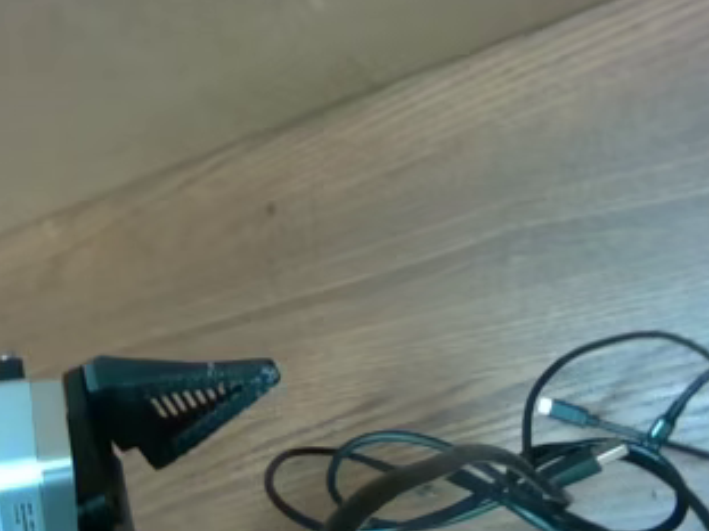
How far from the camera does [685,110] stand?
1.672 ft

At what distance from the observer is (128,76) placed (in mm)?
582

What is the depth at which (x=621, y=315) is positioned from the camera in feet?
1.605

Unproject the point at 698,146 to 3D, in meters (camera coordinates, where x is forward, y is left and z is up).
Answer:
(0.499, -0.224, 0.077)

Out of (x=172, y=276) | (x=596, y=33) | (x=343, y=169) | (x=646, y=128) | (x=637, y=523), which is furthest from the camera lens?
(x=172, y=276)

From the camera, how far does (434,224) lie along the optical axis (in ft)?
1.865

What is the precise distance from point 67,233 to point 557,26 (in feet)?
1.653

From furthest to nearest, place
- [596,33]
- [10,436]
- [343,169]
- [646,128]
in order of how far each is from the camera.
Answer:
[343,169]
[596,33]
[646,128]
[10,436]

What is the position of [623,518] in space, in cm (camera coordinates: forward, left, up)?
(45.3, -16.5, -15.6)

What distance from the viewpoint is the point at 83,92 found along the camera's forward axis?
59.4cm

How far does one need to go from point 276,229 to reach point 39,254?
0.295 metres

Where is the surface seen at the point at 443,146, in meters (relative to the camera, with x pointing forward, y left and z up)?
(0.584, -0.068, 0.091)

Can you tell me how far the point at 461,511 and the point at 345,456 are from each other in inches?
3.82

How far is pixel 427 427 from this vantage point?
52.5cm

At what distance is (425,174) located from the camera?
0.585 m

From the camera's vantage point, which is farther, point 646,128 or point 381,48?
point 381,48

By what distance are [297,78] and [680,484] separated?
15.97 inches

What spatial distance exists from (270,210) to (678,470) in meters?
0.373

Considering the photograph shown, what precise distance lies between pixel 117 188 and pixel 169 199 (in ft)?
0.235

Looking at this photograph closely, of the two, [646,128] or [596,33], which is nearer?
[646,128]

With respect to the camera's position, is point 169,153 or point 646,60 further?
point 169,153

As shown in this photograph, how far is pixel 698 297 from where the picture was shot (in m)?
0.472

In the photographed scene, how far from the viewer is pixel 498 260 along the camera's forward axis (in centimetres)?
53.8
